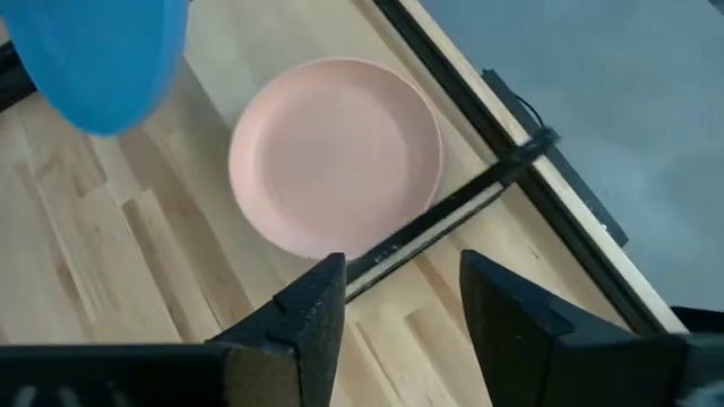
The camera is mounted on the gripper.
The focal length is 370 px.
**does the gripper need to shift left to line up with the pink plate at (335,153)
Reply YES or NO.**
YES

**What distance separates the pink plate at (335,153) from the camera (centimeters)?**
35.9 cm

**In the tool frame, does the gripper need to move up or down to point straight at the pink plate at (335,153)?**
down

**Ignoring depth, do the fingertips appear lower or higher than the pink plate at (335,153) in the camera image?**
lower

